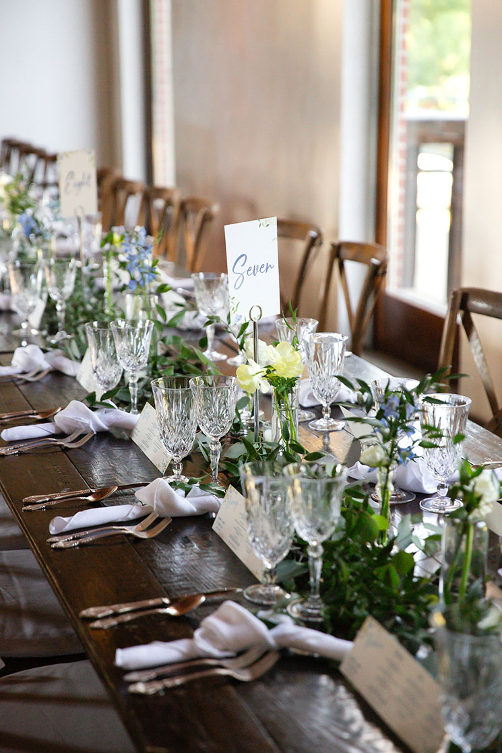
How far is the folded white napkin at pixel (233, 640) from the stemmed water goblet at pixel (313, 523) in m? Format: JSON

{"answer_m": 0.16}

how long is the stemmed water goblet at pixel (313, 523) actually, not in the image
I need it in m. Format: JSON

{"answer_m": 0.18}

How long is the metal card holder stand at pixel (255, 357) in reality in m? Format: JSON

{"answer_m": 0.20}

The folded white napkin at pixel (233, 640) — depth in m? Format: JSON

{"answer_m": 1.54}

